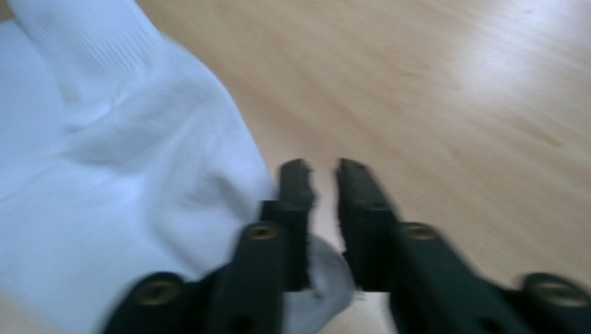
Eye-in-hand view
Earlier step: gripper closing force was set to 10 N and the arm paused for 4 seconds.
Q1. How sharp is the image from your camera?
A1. Rather blurry.

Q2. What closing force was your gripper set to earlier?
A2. My gripper's closing force was set to 10 N.

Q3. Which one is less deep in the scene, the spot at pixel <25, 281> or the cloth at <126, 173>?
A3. spot at pixel <25, 281>

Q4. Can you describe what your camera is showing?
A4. A piece of white fabric lies on a light wood-grain surface, with the dark jaws of my gripper at its edge.

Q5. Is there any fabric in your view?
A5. Yes, there is.

